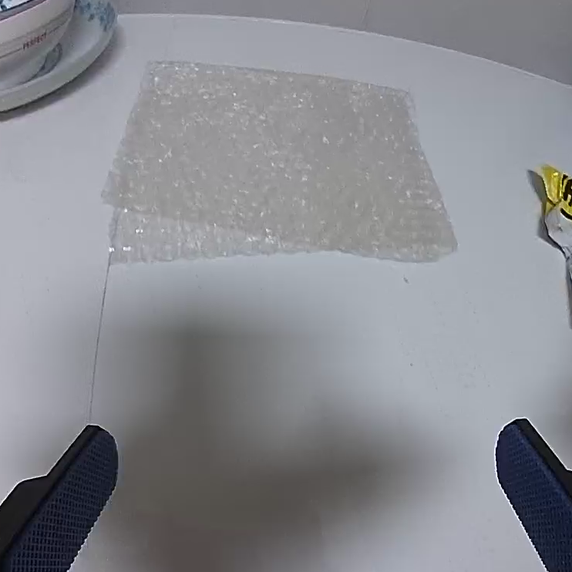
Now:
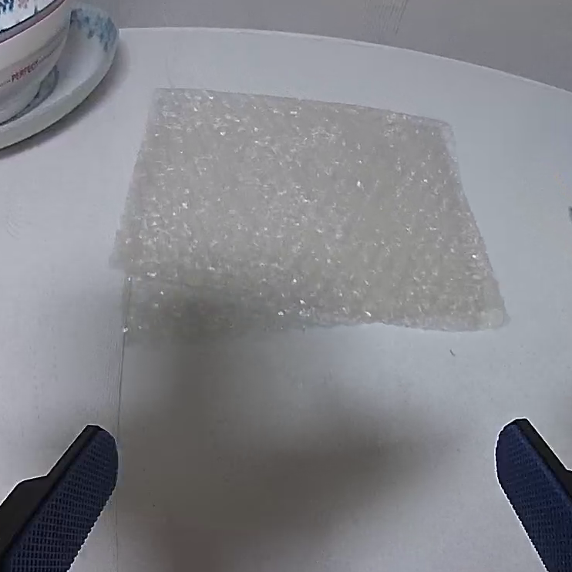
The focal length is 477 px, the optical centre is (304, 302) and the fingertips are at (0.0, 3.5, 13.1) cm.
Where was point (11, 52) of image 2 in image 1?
[23, 23]
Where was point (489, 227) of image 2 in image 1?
[445, 181]
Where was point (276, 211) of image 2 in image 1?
[249, 159]
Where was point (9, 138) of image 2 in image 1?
[16, 100]
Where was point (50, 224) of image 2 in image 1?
[50, 170]
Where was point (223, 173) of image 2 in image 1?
[205, 129]
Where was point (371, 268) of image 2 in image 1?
[332, 207]
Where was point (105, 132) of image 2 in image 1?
[102, 98]
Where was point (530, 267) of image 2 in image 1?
[485, 215]
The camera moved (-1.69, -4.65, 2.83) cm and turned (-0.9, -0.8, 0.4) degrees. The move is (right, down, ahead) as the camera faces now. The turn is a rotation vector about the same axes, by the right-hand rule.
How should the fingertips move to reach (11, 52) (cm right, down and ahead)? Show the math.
In image 1: (23, 23)
Lens distortion: too large to triangulate
Depth ≈ 21.6 cm
Right of the camera ≈ -17.6 cm
Down from the camera ≈ -15.0 cm
From the fingertips = (right, down, depth) - fingertips = (-17.6, -15.0, 21.6) - (0.0, 3.5, 13.1) = (-17.6, -18.5, 8.5) cm
Between the fingers? no
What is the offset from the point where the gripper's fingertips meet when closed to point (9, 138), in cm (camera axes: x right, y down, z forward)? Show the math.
In image 1: (16, 100)
Lens distortion: too large to triangulate
Depth ≈ 25.5 cm
Right of the camera ≈ -19.3 cm
Down from the camera ≈ -10.7 cm
From the fingertips = (right, down, depth) - fingertips = (-19.3, -10.7, 25.5) - (0.0, 3.5, 13.1) = (-19.3, -14.2, 12.4) cm
Between the fingers? no
